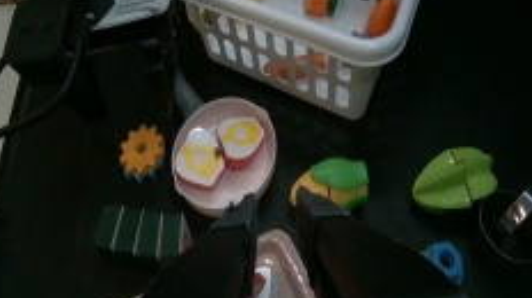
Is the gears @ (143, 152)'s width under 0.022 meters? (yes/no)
No.
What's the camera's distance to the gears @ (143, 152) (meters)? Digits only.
0.441
